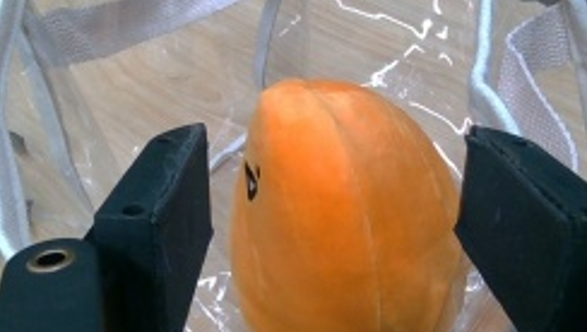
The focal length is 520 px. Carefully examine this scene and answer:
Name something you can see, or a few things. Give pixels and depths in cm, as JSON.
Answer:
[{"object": "orange fruit", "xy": [342, 232], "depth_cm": 18.6}]

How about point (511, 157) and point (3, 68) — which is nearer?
point (511, 157)

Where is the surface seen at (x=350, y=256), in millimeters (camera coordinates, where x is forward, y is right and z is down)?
(187, 20, 32)

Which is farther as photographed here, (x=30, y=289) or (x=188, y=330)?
(x=188, y=330)

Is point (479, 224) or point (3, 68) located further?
point (3, 68)

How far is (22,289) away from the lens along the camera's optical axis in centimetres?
6.2

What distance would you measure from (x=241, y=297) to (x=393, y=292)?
73mm

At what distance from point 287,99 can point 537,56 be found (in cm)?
9.4

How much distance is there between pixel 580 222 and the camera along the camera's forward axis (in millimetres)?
72

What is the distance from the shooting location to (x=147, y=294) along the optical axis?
7.6cm

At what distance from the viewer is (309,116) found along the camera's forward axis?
198 mm

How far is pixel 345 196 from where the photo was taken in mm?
186

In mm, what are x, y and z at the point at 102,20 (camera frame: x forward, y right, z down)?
(241, -89, -68)

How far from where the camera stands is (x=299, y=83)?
8.44 inches

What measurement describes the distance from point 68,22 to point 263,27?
0.14 meters

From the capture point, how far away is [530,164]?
8.8 centimetres

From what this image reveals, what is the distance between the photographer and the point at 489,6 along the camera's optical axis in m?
0.14

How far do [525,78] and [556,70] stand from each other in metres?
0.04
